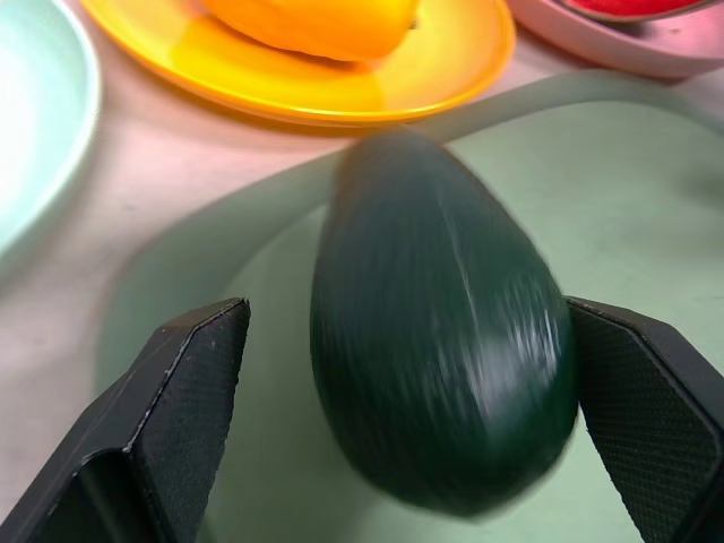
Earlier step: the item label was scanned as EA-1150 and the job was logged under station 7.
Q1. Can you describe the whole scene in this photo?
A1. A dark green, avocado-shaped object is between two black gripper fingers, above a muted green surface with a raised rim. Behind it are a yellow plate holding an orange-yellow object, part of a pale mint dish on the left, and a pink dish with something red at the top right. The dishes rest on a pale, pinkish surface.

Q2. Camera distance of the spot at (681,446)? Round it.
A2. Roughly 0.06 metres.

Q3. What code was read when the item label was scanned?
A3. The scanned label code was EA-1150.

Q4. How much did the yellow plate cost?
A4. I can't tell the plate's price from a photo.

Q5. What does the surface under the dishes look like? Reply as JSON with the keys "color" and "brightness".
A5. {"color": "pale pinkish white", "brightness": "light"}

